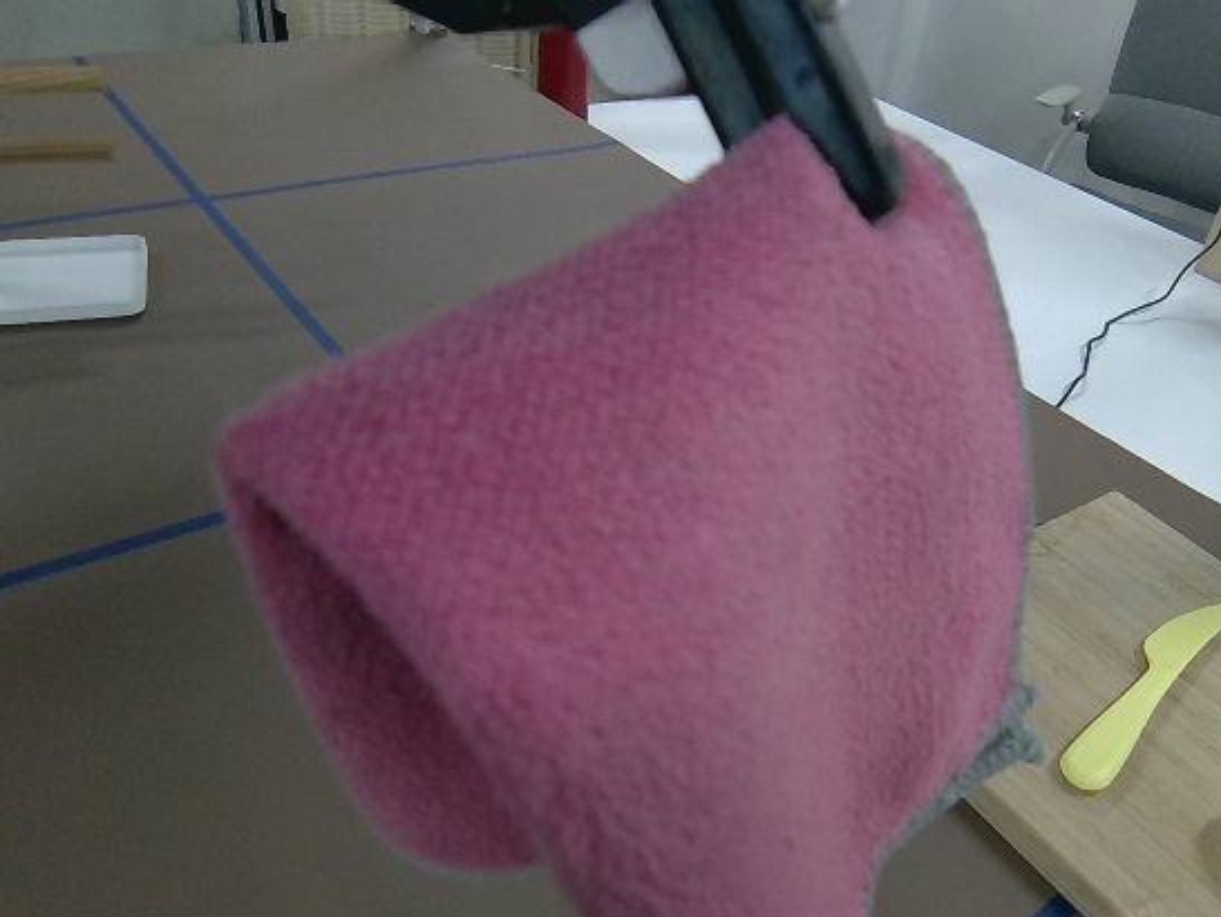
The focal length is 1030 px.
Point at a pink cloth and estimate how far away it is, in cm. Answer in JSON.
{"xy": [495, 560], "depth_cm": 10.5}
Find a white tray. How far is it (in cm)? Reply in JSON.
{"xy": [52, 278], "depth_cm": 69.9}
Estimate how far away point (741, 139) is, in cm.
14.0
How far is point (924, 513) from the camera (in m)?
0.145
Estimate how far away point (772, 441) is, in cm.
12.3
